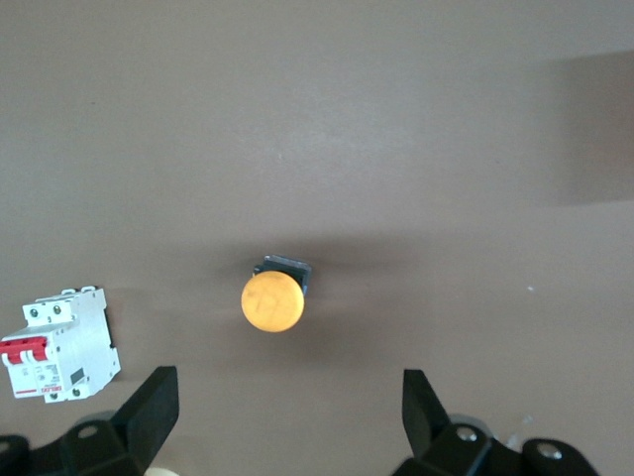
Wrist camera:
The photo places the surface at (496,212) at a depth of 0.304 metres.
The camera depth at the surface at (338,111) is 0.297 metres.
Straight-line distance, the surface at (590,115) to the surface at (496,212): 0.102 metres.
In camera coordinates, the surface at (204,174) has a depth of 0.305 metres.
